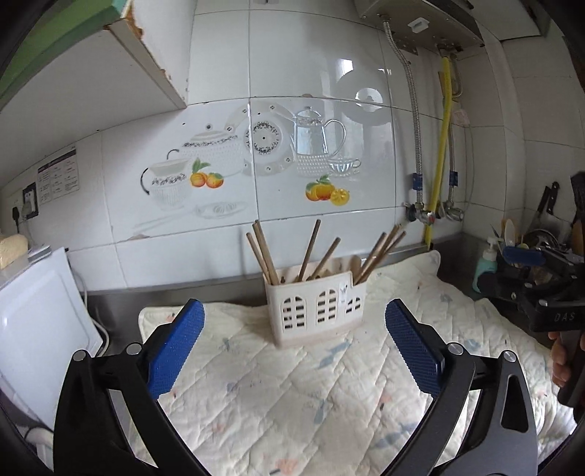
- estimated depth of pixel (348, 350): 0.375 meters
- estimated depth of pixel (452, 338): 0.342 meters
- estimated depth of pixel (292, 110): 0.402 meters
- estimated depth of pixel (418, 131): 0.431 meters
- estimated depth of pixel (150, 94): 0.234 meters
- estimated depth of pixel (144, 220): 0.384 meters
